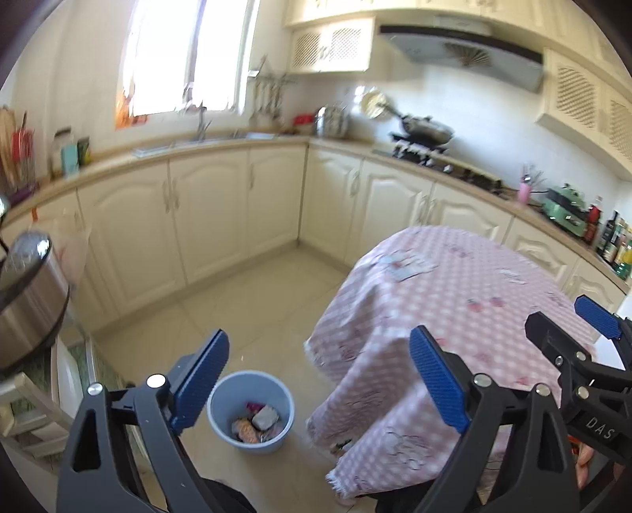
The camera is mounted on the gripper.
1. How far is the spot at (240, 330) from me, looking through this camera? Roughly is fine.
about 1103 mm
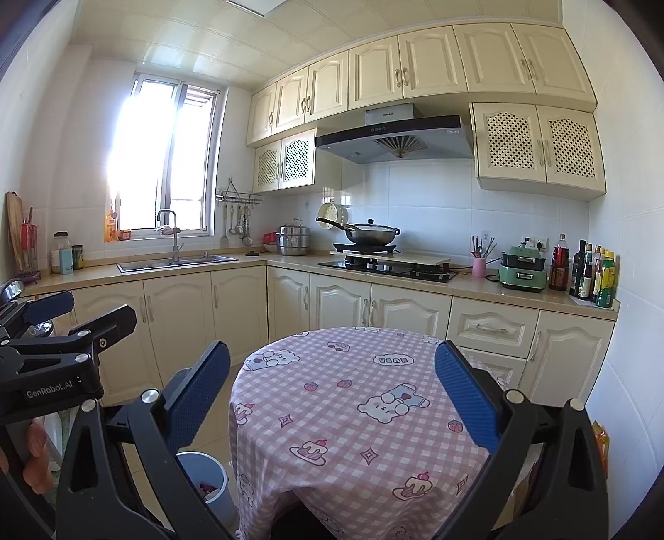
2. How far is the bin located at (216, 470) from me, looking through this camera? Roughly is fine.
about 609 mm
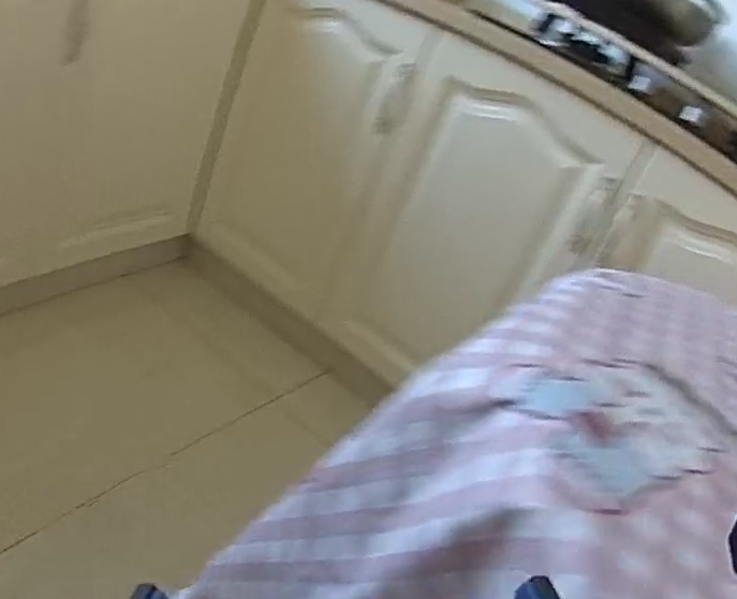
3. How far is the pink checked cloth located at (442, 568) from me, looking through this camera? Roughly is fine.
about 246 mm
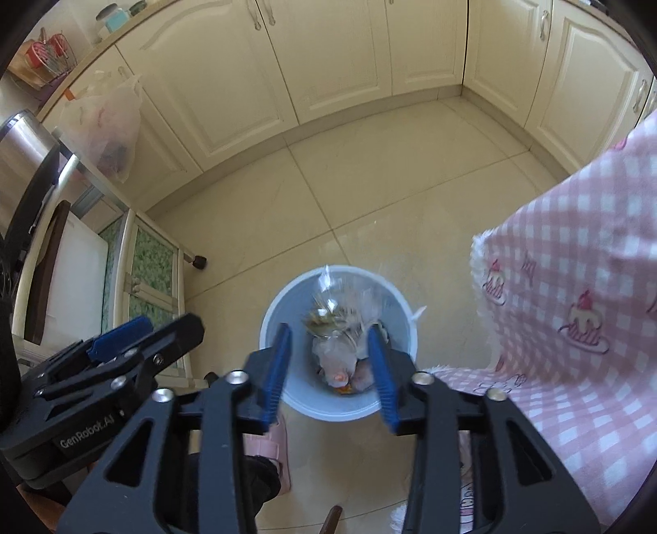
4. How far is the spot at (260, 109) from me, looking through this camera? Roughly is fine.
about 763 mm
